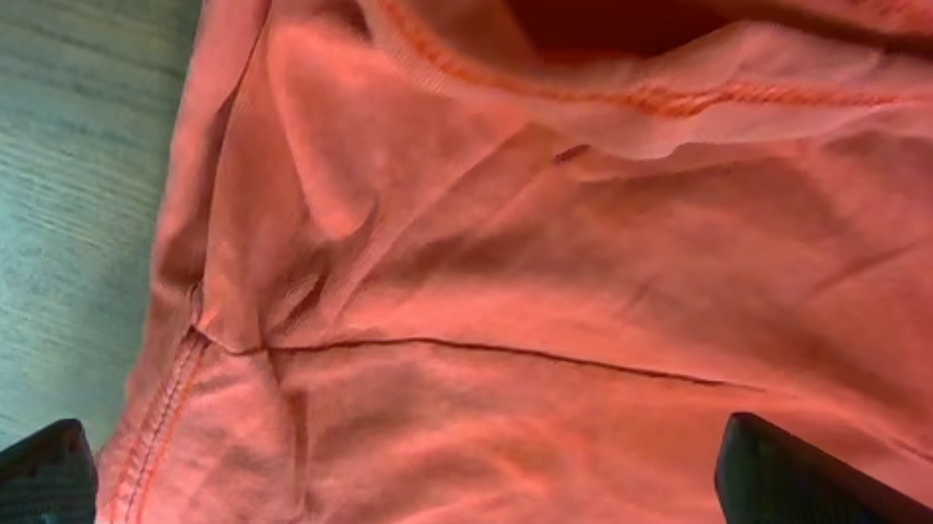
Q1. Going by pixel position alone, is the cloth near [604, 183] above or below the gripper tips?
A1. above

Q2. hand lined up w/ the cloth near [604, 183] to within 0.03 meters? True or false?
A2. false

